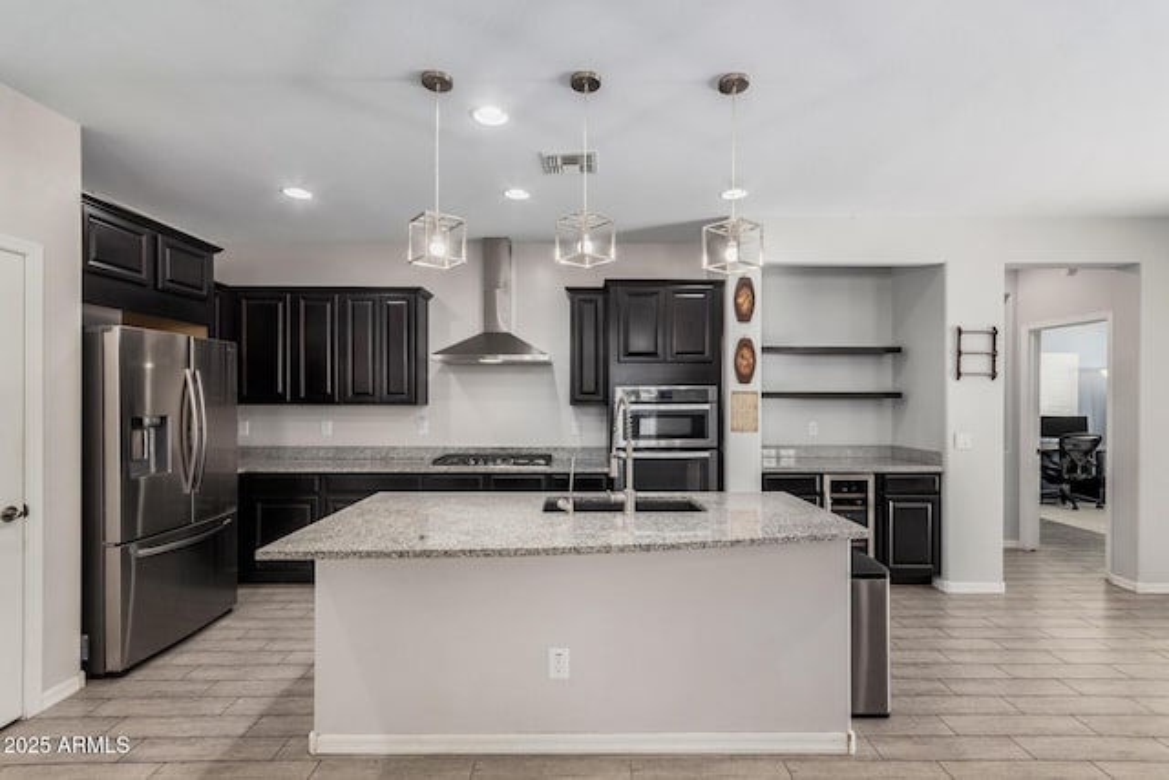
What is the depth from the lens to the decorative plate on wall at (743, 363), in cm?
472.3
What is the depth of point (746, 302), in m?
4.707
